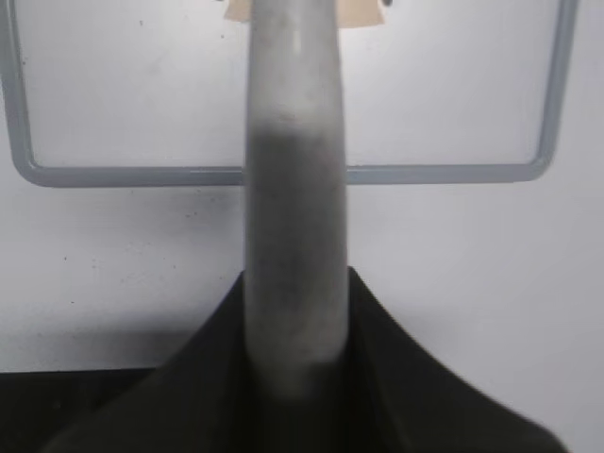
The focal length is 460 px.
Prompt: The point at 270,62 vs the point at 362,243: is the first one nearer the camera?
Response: Yes.

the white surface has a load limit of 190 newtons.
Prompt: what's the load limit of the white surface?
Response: the white surface has a load limit of 190 newtons.

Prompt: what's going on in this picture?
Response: a blurry grey rod-like part with a dark base sticks out over a white surface, where there's a pale area with a rounded grey border and a bit of something tan at the top.

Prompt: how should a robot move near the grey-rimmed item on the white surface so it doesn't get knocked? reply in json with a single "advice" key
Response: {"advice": "approach slowly from above and keep clear of the raised rim"}

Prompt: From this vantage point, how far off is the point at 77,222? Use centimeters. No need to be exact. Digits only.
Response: 20

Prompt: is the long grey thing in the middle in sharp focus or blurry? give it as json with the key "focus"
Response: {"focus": "blurry"}

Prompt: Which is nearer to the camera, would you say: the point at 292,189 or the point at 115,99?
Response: point at 292,189

